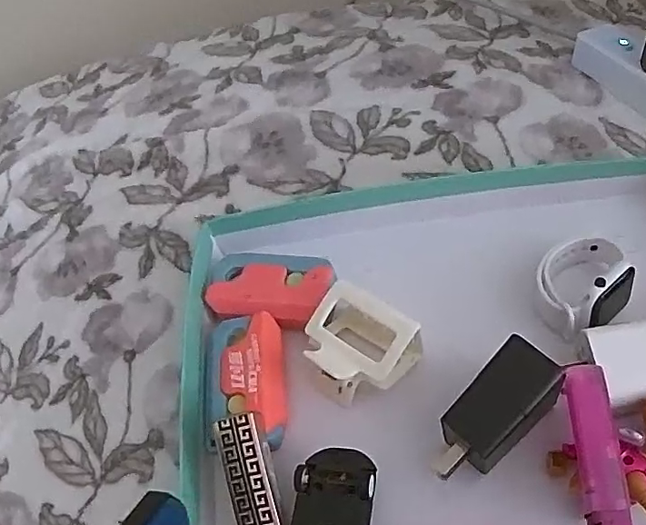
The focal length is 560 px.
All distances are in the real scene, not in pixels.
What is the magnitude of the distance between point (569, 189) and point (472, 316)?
4.15 inches

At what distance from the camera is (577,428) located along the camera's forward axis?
0.209m

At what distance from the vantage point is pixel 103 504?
0.272 metres

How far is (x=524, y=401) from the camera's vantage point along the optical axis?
8.47 inches

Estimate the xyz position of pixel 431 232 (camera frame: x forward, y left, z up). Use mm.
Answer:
(326, -63, 18)

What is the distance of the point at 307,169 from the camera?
0.385 meters

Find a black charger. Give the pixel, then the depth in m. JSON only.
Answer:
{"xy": [501, 407], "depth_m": 0.217}

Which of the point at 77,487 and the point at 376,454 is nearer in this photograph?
the point at 376,454

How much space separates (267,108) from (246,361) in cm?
23.5

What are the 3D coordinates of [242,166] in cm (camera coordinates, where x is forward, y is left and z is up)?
(40.1, 6.0, 7.0)

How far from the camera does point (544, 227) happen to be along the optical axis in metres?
0.313

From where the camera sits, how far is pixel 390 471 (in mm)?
249

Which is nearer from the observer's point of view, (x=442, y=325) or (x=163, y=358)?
(x=442, y=325)

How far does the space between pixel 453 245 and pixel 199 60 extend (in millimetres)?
335

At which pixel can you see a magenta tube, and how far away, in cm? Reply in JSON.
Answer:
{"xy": [597, 457], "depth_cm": 19.6}

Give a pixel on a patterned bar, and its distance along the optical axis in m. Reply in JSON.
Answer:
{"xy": [249, 502], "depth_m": 0.227}

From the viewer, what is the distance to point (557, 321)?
0.265 m

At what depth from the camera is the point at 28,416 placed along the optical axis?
31.7 centimetres

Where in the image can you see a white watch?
(583, 284)

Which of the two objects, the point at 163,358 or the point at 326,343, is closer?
the point at 326,343

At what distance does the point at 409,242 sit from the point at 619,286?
124 millimetres
